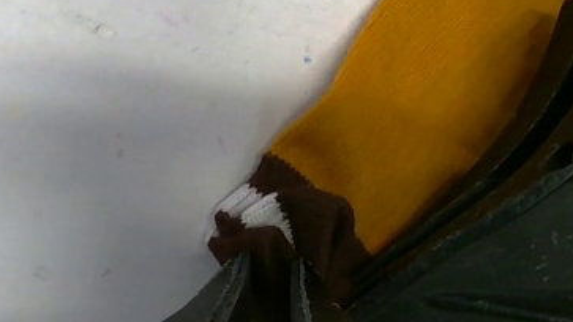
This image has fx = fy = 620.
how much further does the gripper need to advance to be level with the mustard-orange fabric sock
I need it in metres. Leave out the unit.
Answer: 0.057
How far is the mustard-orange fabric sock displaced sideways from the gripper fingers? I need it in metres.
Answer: 0.045 to the right
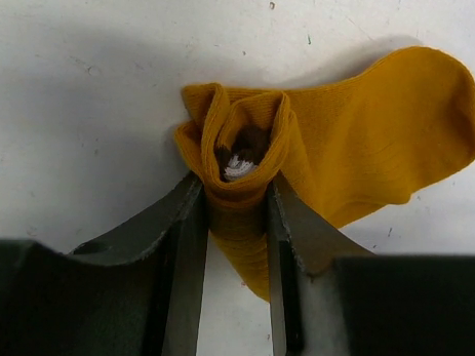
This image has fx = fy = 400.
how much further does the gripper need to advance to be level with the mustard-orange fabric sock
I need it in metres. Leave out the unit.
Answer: 0.038
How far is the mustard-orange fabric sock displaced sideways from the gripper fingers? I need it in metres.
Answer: 0.056 to the right
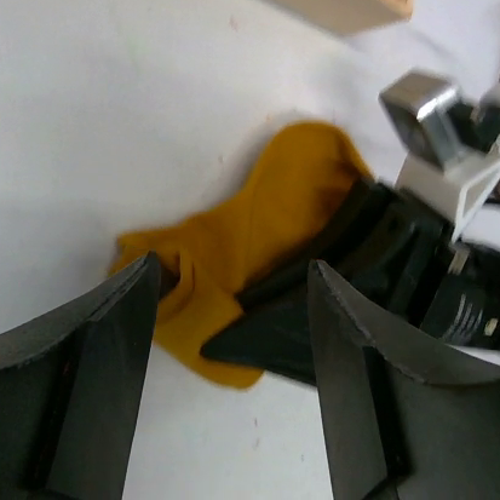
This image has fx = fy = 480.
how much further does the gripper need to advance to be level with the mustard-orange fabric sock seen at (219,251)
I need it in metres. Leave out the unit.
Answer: 0.062
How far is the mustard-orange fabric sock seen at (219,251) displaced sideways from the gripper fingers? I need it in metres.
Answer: 0.012 to the left
